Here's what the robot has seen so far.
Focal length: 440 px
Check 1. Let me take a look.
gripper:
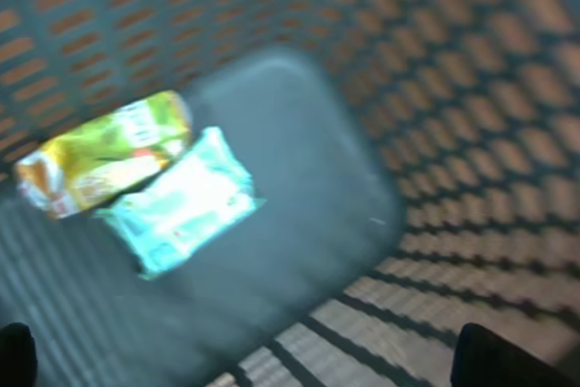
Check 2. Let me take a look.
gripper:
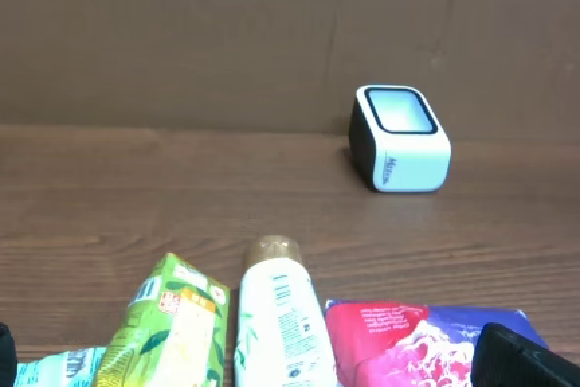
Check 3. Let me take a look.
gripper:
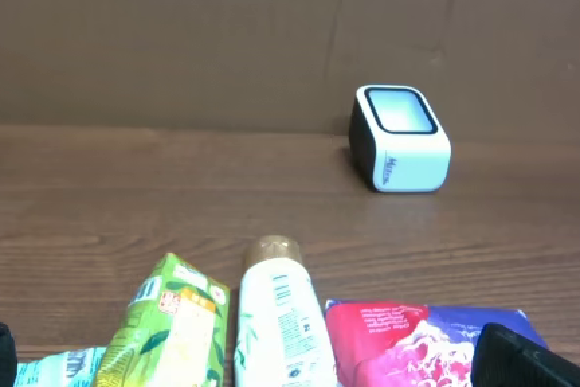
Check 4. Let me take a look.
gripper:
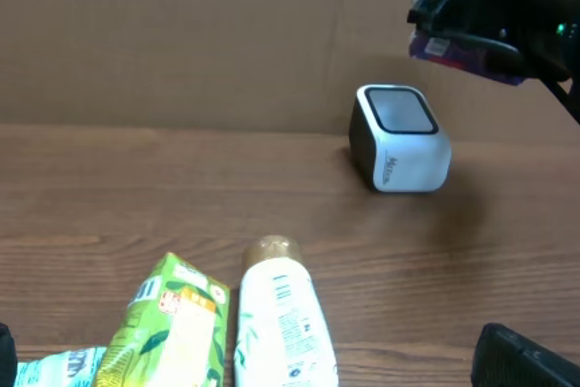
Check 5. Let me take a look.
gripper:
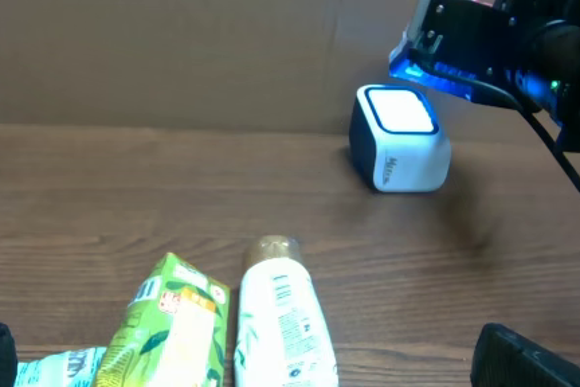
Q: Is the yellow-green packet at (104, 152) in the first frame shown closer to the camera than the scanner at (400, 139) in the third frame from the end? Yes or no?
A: yes
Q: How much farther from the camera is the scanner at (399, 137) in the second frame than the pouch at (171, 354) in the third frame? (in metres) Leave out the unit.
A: 0.240
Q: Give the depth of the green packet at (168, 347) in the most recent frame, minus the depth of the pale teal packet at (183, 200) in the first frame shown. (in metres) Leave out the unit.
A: -0.119
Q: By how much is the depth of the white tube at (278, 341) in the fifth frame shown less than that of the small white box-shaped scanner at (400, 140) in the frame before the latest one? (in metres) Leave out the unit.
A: 0.218
